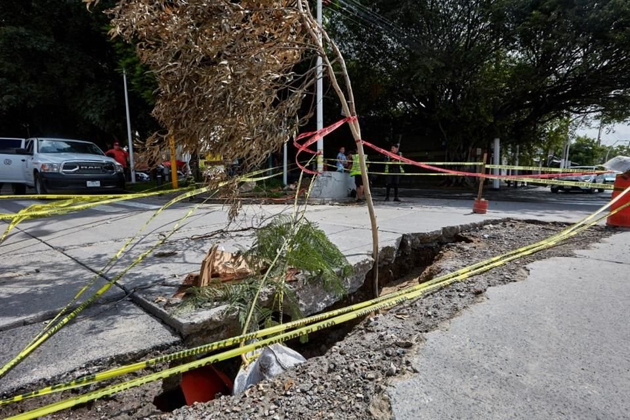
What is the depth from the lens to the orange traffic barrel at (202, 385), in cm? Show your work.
Edges: (183, 395), (231, 379)
True span parallel to the image plane ~ 34.5 cm
Apparent span = sqrt((231 - 183)**2 + (395 - 379)**2) = 51 px
Focal length ~ 340 px
Distance = focal length * true span / apparent span = 340 * 34.5 / 51 = 230.0 cm
